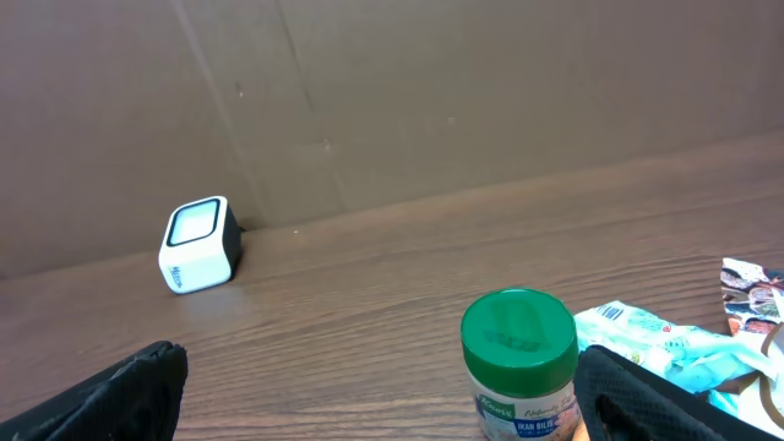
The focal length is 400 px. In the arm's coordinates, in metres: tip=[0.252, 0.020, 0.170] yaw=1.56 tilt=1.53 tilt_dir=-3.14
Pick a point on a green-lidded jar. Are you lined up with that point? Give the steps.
Green-lidded jar: pixel (518, 331)
Where the gripper would land if lowered vertically: below the picture
Error right in the picture ≈ 0.050 m
Error up in the picture ≈ 0.105 m
Picture right, in the arm's axes = (cos(yaw), sin(yaw)) = (cos(1.56), sin(1.56)) = (0.011, 1.000)
Picture up, in the arm's axes = (-sin(yaw), cos(yaw)) = (-1.000, 0.011)
Move = error right × picture right + error up × picture up = 0.050 × (0.011, 1.000) + 0.105 × (-1.000, 0.011) = (-0.104, 0.051) m
Goal = tip + move = (0.252, 0.020) + (-0.104, 0.051) = (0.148, 0.071) m
Distance to move = √((-0.104)² + 0.051²) = 0.116 m
Lined up (within 0.02 m)? 0.116 ≥ 0.02, so no
